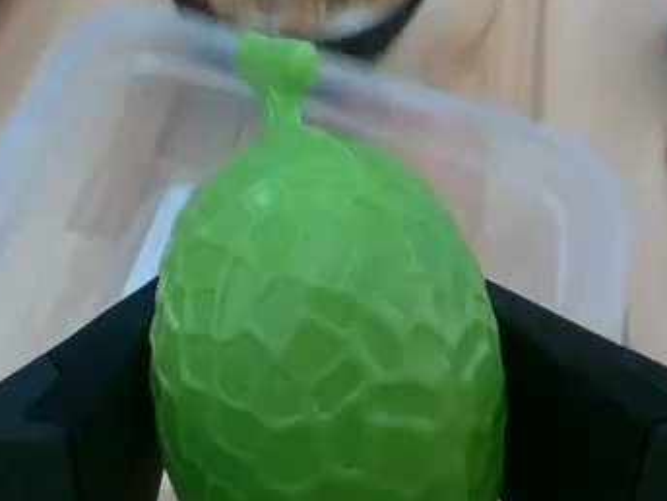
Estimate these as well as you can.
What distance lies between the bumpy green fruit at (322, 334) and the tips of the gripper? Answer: 1.7 inches
